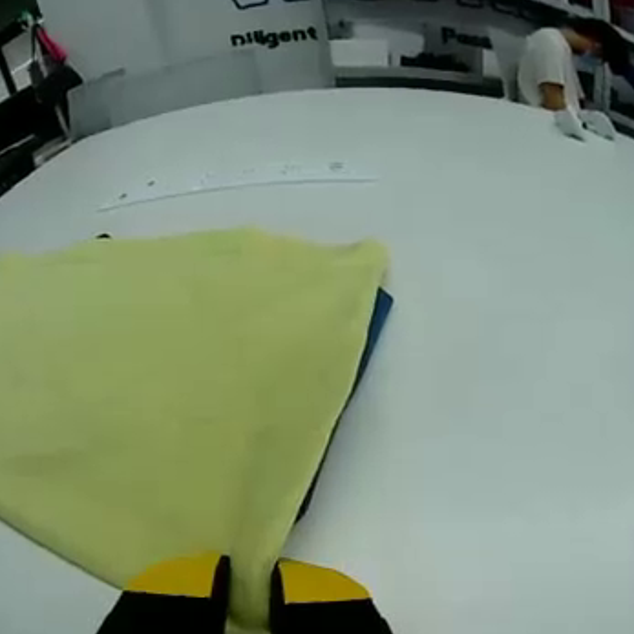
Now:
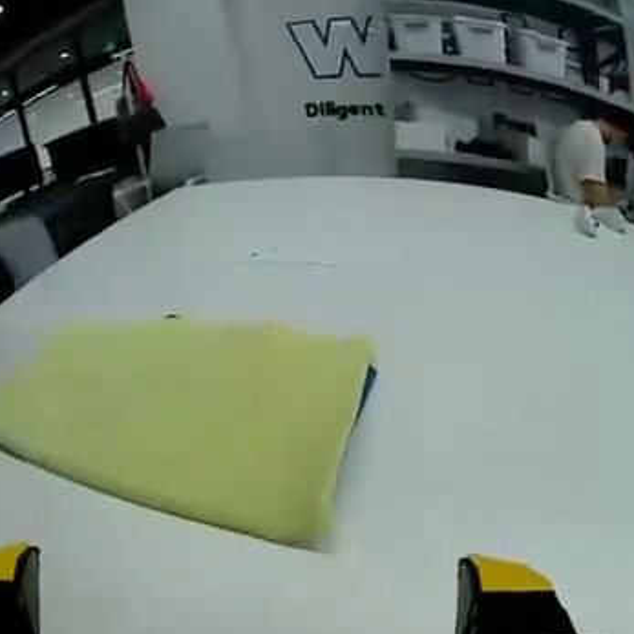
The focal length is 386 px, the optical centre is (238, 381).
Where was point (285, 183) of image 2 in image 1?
[194, 111]
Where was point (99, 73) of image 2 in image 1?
[13, 44]
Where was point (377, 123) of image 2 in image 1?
[310, 47]
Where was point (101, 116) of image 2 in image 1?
[19, 86]
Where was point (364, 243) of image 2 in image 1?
[275, 158]
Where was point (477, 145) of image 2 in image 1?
[425, 59]
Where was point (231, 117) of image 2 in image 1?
[151, 61]
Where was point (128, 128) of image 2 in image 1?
[43, 91]
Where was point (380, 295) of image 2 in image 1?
[291, 225]
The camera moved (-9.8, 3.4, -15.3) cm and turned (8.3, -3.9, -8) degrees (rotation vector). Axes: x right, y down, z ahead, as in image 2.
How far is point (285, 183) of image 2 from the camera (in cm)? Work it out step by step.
Match in image 1: (194, 111)
Lens distortion: too large to triangulate
Depth by eye ≈ 94.9 cm
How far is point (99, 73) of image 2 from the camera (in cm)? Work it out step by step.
Match in image 1: (13, 44)
Lens distortion: too large to triangulate
Depth by eye ≈ 256.3 cm
